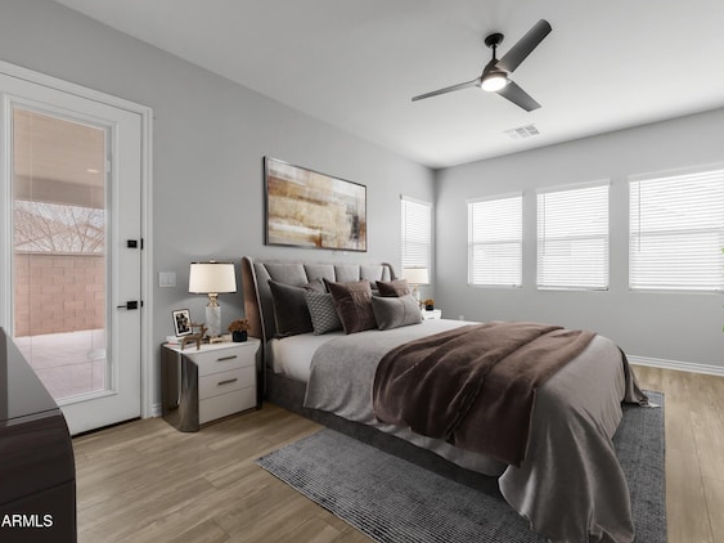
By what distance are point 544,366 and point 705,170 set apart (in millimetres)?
3885

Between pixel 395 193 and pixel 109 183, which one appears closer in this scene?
pixel 109 183

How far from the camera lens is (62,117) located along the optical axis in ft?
8.43

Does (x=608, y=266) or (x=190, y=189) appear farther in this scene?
(x=608, y=266)

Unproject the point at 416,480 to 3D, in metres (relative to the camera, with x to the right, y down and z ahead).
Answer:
(0.30, 1.16, 2.06)

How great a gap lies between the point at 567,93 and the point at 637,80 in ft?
1.87

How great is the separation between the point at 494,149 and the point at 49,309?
526cm

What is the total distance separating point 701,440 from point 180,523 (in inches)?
128

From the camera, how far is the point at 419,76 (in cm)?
335

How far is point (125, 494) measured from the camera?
6.51ft

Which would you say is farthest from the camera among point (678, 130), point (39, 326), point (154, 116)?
point (678, 130)

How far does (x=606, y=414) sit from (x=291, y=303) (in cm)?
241

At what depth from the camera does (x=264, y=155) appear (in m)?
3.75

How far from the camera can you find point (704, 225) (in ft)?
13.3

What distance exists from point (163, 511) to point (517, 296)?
491cm

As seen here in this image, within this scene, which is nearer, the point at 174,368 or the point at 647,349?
the point at 174,368

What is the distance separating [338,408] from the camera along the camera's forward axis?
257 centimetres

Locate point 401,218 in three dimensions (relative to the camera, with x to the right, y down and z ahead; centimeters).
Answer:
(61, -82, 566)

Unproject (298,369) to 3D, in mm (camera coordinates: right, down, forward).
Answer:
(-494, 775, 2943)

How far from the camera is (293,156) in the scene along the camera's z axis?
4.05 m

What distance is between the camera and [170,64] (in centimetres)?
309

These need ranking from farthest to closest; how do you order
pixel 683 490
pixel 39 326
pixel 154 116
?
pixel 154 116, pixel 39 326, pixel 683 490

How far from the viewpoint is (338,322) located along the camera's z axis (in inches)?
131
